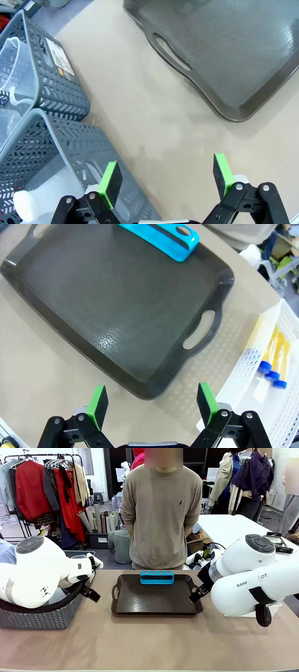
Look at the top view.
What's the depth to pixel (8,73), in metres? 0.239m.
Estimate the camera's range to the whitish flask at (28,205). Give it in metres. 0.130m.
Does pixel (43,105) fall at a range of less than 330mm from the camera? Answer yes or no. Yes.
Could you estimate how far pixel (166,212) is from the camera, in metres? 0.235m.
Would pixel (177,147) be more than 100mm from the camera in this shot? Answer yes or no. Yes.
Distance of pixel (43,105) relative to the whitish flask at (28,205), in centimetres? 11.7cm.
